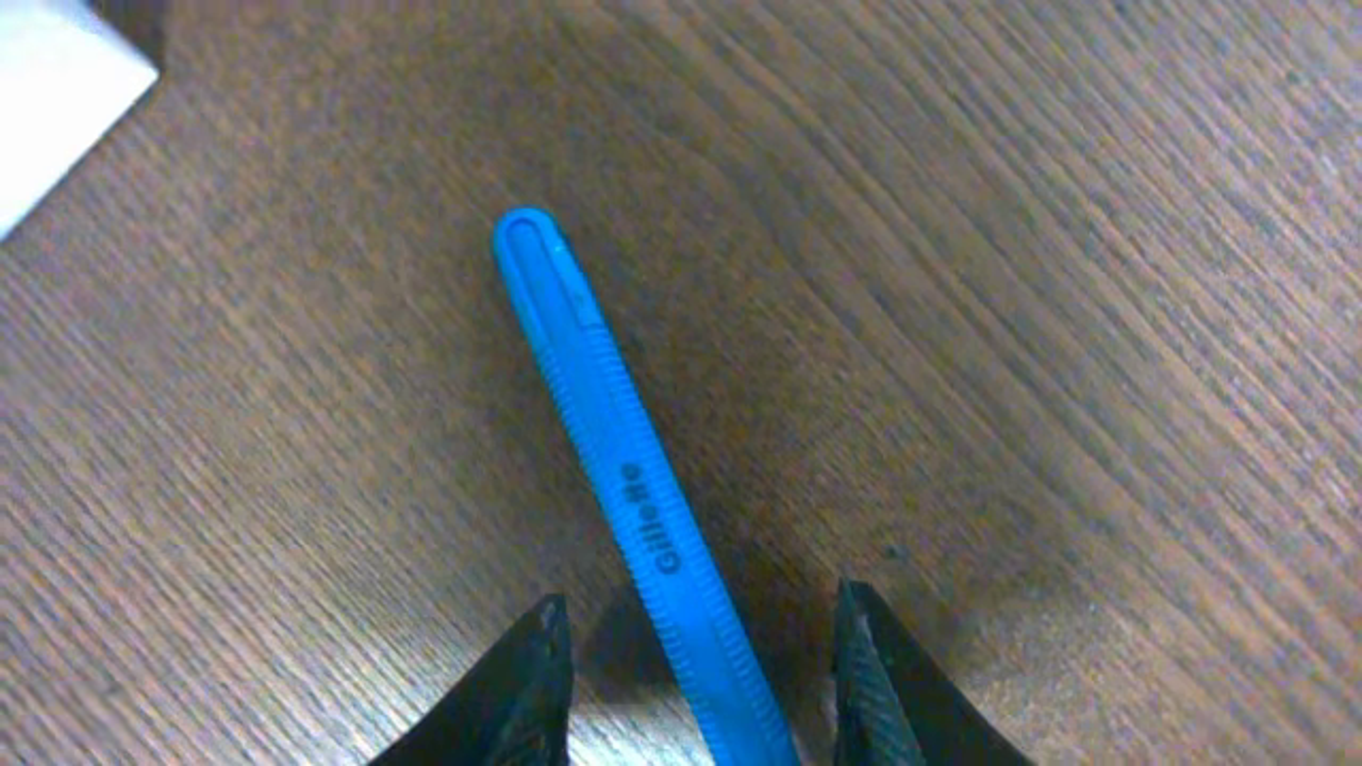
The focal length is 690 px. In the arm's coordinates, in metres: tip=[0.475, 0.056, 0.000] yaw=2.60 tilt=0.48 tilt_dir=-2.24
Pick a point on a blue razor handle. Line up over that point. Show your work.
Blue razor handle: at (620, 456)
Spot straight below the gripper: (673, 635)
Error right in the picture ≈ -0.008 m
Error up in the picture ≈ 0.025 m
Picture right, in the arm's axes = (cos(yaw), sin(yaw)) = (cos(2.60), sin(2.60)) = (-0.857, 0.516)
Picture up, in the arm's axes = (-sin(yaw), cos(yaw)) = (-0.516, -0.857)
Move = error right × picture right + error up × picture up = -0.008 × (-0.857, 0.516) + 0.025 × (-0.516, -0.857) = (-0.006, -0.026) m
New position = tip + move = (0.475, 0.056) + (-0.006, -0.026) = (0.469, 0.030) m
Distance to move = √((-0.006)² + (-0.026)²) = 0.027 m
Lined up before the move (within 0.02 m)? 0.027 ≥ 0.02, so no
